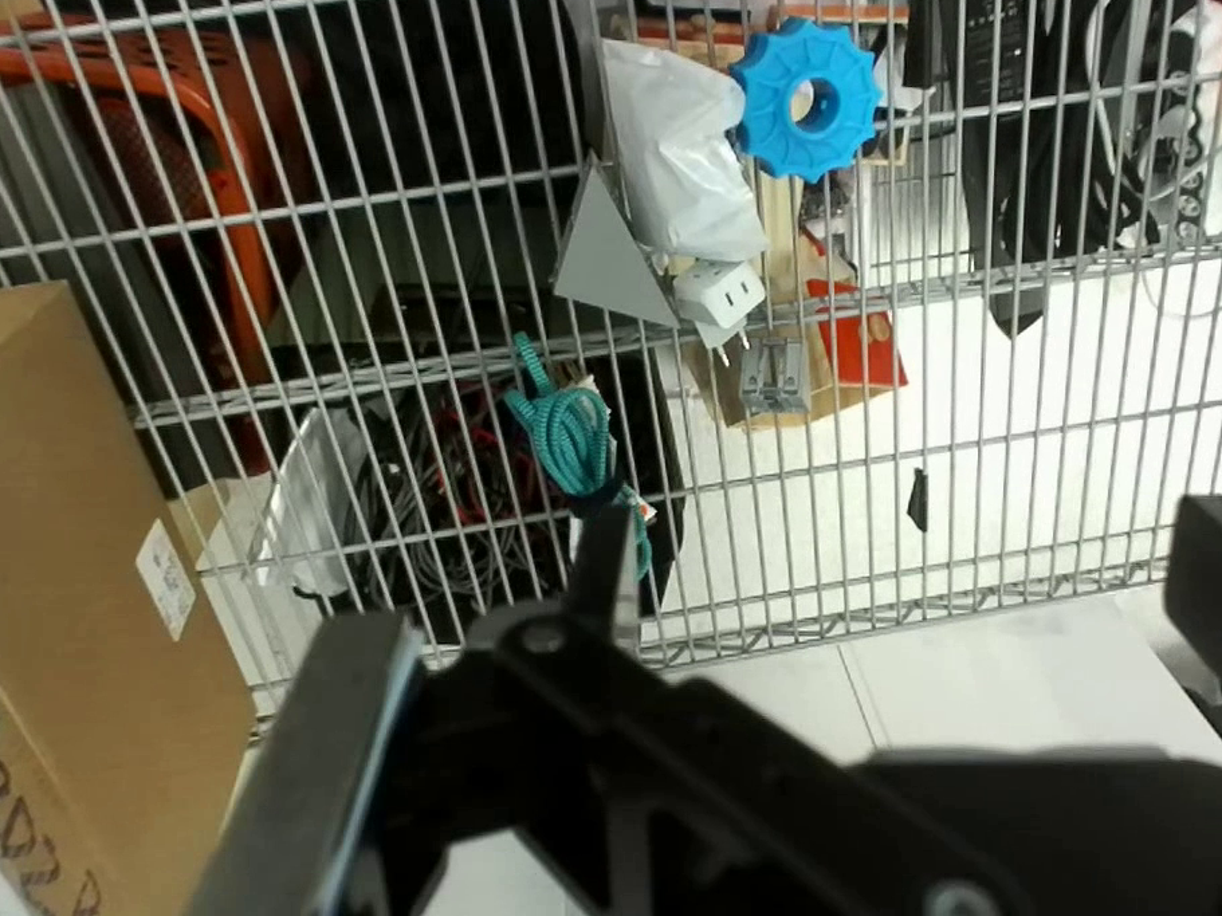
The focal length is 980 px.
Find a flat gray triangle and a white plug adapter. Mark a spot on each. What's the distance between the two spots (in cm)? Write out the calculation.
Flat gray triangle: at (608, 262), depth ≈ 53.9 cm
White plug adapter: at (722, 297), depth ≈ 55.7 cm
Offset across the image ≈ 6.4 cm
Depth offset = 55.7 − 53.9 = 1.8 cm
Total distance = √(offset across the image² + depth offset²) = √(6.4² + 1.8²) = 6.6 cm
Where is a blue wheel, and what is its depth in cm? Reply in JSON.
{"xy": [808, 97], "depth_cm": 52.4}
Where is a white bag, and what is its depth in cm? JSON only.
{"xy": [675, 153], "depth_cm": 50.1}
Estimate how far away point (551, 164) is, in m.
0.557
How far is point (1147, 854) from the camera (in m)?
0.083
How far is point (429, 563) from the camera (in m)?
0.723
